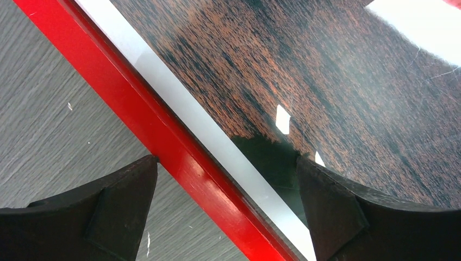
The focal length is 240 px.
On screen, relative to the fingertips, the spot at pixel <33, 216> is lower.
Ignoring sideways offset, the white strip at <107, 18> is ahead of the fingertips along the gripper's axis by 60 millimeters.
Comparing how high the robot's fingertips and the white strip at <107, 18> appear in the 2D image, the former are lower.
